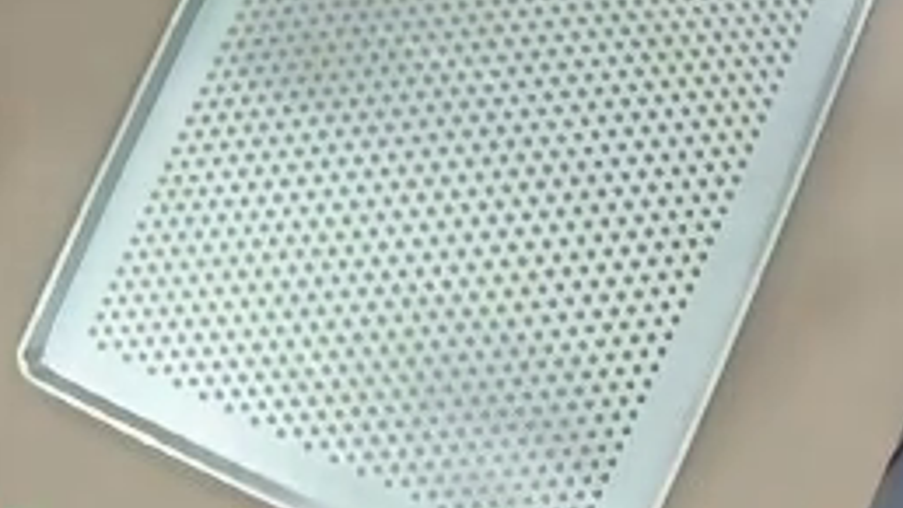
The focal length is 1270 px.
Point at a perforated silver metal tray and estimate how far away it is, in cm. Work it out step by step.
Location: (474, 117)
Opposite edges: (183, 4), (762, 269)
Span in the image = √((762 - 183)² + (269 - 4)²) = 637 px
True span ≈ 30.8 cm
Depth = focal length × true span / span in the image = 1270 × 30.8 / 637 = 61.4 cm
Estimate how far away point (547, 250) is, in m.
0.594
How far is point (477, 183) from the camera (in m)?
0.600
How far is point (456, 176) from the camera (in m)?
0.601
